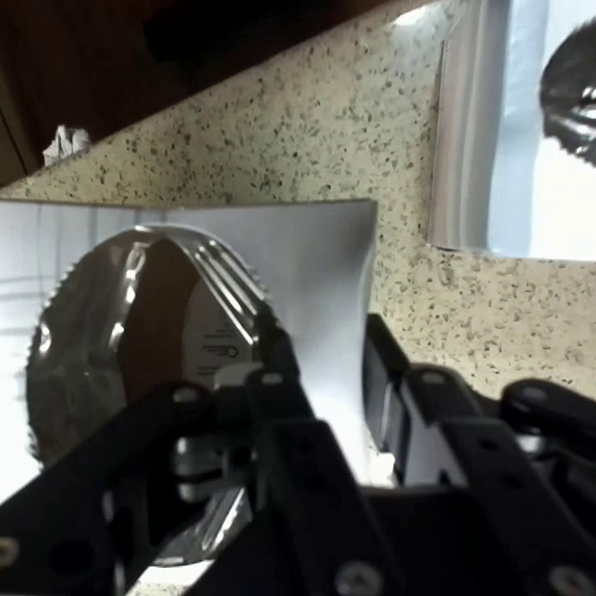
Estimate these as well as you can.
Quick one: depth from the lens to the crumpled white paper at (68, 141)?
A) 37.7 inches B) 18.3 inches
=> B) 18.3 inches
